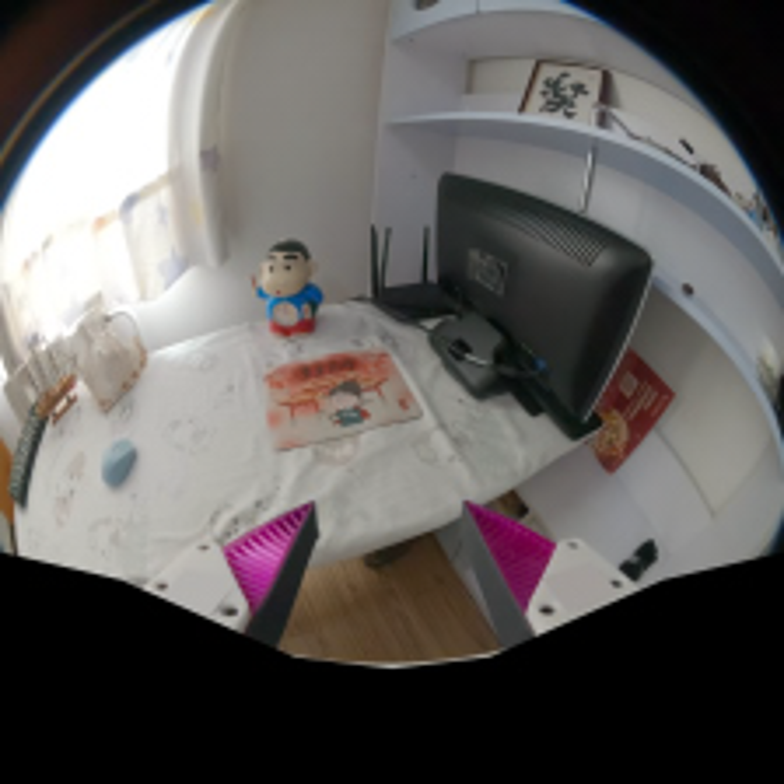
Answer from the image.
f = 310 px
If the camera image is displayed rotated a half-turn, which side, left or right, would the magazine seen at (344, 393) be on relative to the black monitor seen at (533, 274)?
=> Right
Which way would you flick the magazine seen at (344, 393), right or left from the camera's view, to shrink its gap to the red booklet seen at (631, 414)?
=> Right
With the camera looking straight north, which compass direction, west or east, leads from the red booklet seen at (631, 414) toward the cartoon figurine seen at (295, 288)?
=> West
If a robot asked for the rightmost of the cartoon figurine seen at (295, 288) and the black monitor seen at (533, 274) picked the cartoon figurine seen at (295, 288), did it make a mistake?
=> Yes
